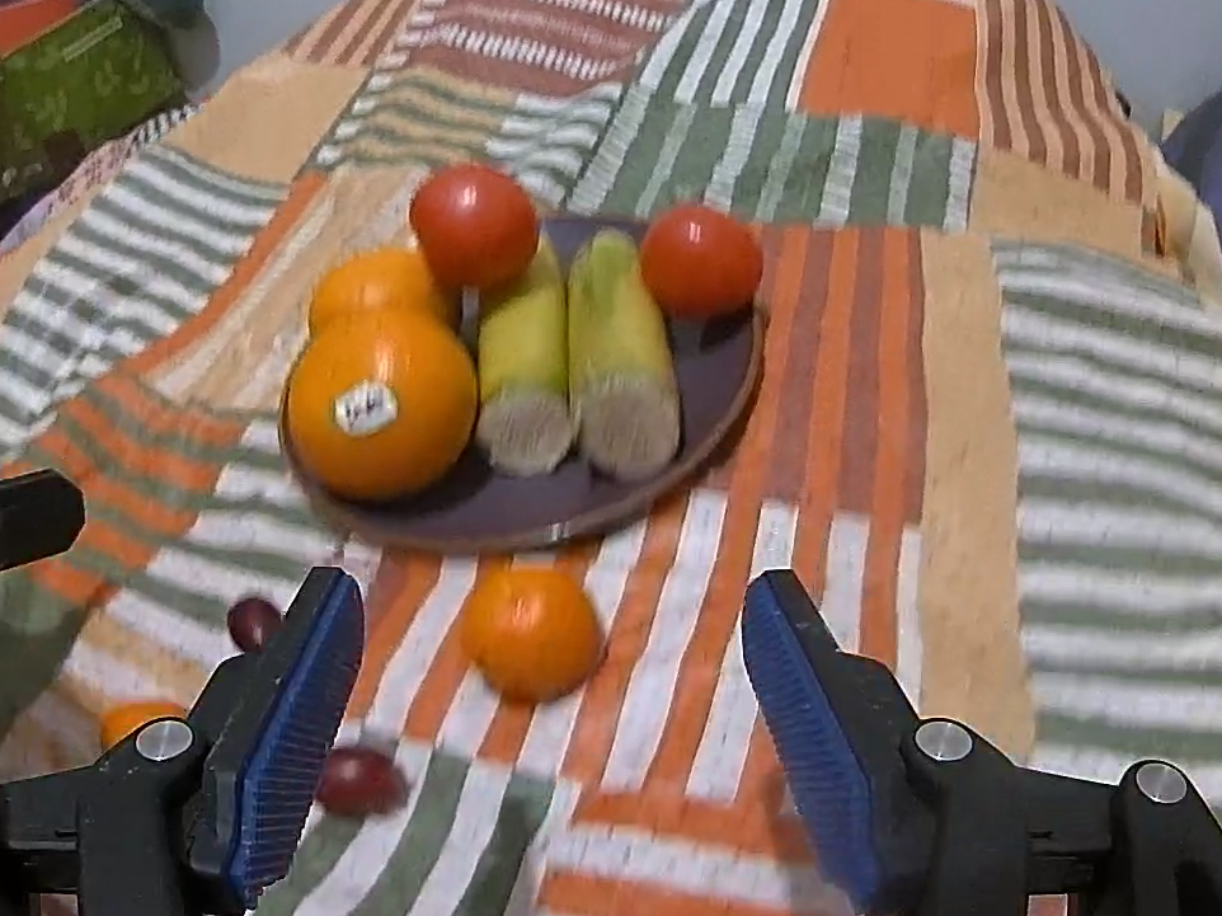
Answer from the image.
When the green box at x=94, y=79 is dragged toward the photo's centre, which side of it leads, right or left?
right
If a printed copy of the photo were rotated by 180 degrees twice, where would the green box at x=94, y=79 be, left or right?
left
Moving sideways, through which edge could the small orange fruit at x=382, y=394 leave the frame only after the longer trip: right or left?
right
